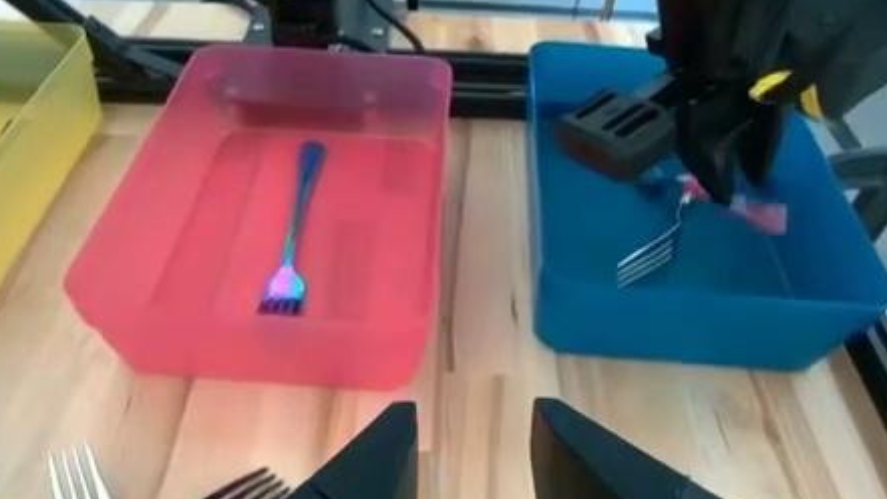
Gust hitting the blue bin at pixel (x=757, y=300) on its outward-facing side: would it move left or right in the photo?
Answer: left
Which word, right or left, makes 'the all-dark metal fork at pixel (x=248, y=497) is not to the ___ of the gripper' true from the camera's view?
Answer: right
